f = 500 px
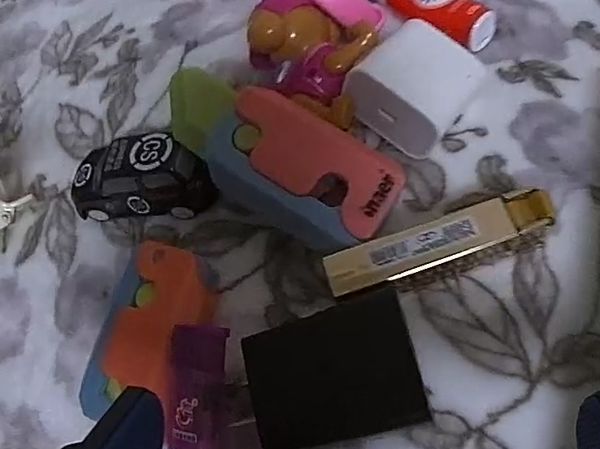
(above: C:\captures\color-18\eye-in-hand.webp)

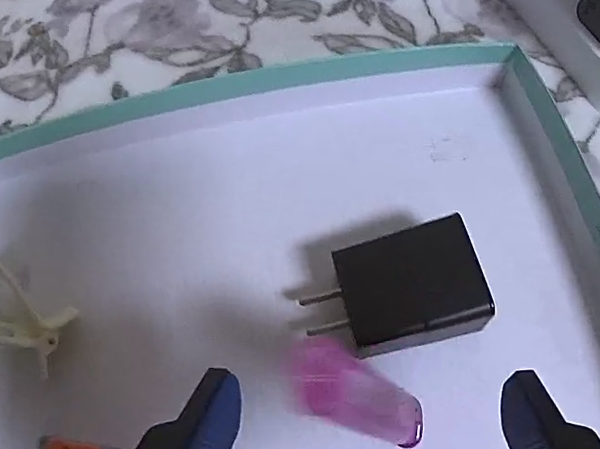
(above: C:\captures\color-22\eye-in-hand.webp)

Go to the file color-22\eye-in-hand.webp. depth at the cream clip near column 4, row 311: 17.3 cm
